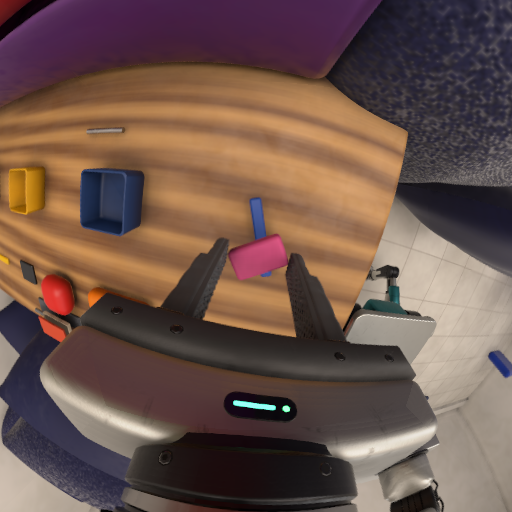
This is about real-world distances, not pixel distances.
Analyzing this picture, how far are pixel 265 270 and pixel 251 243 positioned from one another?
0.089 ft

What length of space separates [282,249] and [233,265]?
46 millimetres

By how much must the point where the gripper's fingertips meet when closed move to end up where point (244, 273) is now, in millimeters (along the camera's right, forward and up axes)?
(-12, -8, -14)

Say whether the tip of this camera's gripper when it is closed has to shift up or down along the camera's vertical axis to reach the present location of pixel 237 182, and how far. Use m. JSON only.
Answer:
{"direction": "up", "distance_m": 0.086}

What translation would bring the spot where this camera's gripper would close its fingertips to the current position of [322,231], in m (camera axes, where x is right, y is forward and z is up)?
(0.080, 0.056, 0.032)

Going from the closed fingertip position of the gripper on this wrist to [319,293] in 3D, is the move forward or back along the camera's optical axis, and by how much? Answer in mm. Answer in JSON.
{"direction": "back", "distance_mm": 70}

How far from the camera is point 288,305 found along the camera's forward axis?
0.30m

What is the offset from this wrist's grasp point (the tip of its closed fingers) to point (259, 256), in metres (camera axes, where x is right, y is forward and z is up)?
(0.001, -0.014, 0.001)

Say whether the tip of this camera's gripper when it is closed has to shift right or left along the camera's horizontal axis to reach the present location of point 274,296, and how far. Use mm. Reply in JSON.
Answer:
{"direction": "right", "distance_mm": 23}

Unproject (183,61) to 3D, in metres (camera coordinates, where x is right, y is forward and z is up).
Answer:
(-0.084, 0.178, 0.226)

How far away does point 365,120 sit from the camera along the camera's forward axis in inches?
8.30

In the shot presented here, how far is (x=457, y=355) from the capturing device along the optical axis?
1494mm

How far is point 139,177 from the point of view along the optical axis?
0.753ft

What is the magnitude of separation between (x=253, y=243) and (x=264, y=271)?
0.090ft

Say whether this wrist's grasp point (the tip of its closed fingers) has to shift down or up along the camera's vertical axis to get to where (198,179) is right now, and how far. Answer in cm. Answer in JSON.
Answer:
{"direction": "up", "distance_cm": 9.2}

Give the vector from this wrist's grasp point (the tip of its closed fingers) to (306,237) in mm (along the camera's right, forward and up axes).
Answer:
(60, 59, 24)

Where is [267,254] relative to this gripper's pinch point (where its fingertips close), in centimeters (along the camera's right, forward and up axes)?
(0.8, -1.5, 0.3)

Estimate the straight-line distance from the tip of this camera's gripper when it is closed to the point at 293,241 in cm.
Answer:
7.8

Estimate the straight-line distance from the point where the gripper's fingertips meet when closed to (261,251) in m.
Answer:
0.02

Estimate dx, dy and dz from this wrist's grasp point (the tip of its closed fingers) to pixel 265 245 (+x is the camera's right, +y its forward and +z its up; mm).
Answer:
(6, -18, 10)
